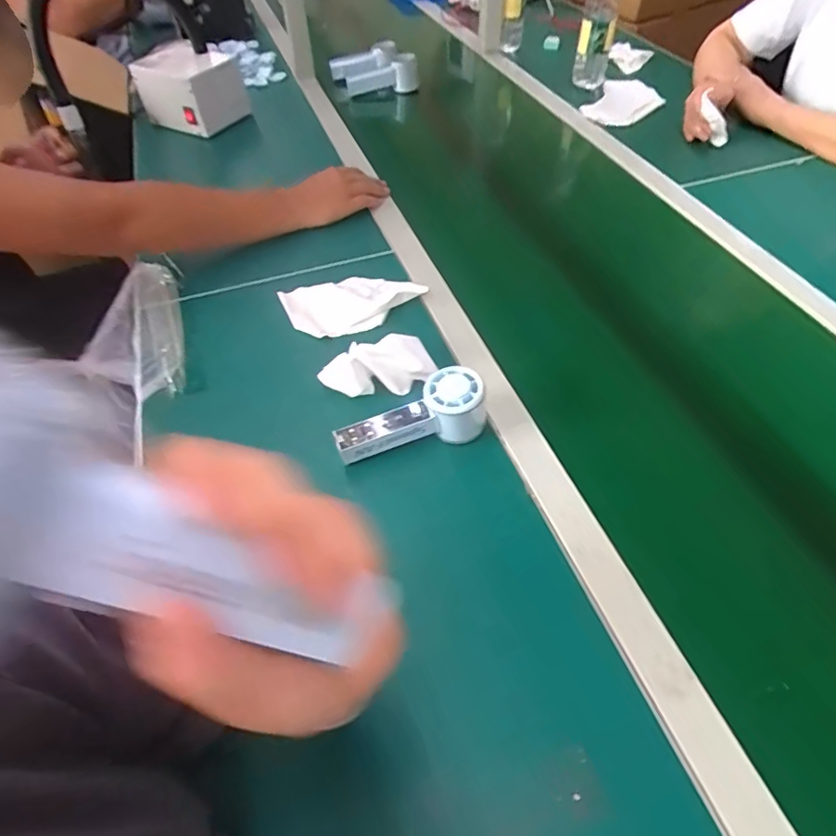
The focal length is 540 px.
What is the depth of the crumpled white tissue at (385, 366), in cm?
60.4
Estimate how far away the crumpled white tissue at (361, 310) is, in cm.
70.3
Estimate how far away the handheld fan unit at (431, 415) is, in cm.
53.1
